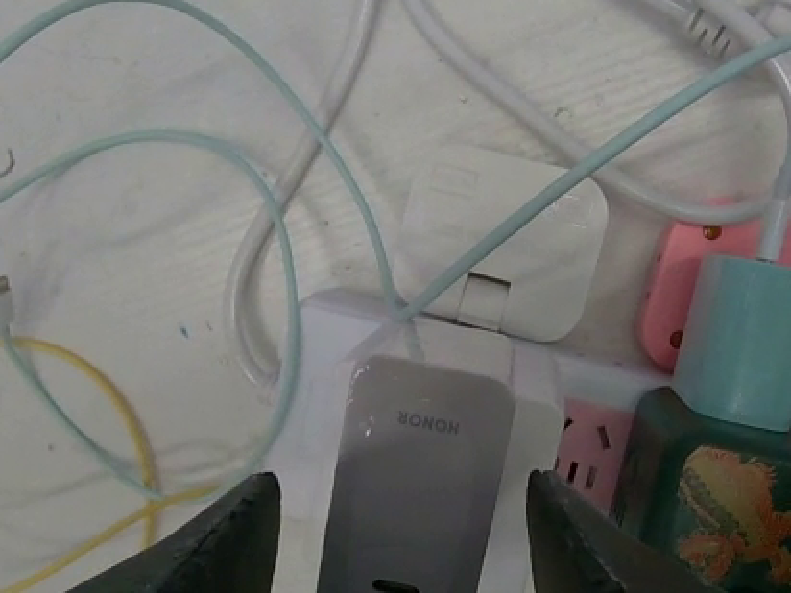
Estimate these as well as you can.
Input: Image-space vertical direction needed to move the dark green cube seen at (776, 515) onto the teal charger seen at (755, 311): up or down? Return JSON.
Output: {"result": "up"}
Input: As pictured, are the gripper fingers to the left or the right of the dark green cube seen at (776, 515)? Return JSON.
Output: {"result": "left"}
Input: Should the gripper move right or left so that it ends up farther from the teal charger? Return JSON.
Output: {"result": "left"}
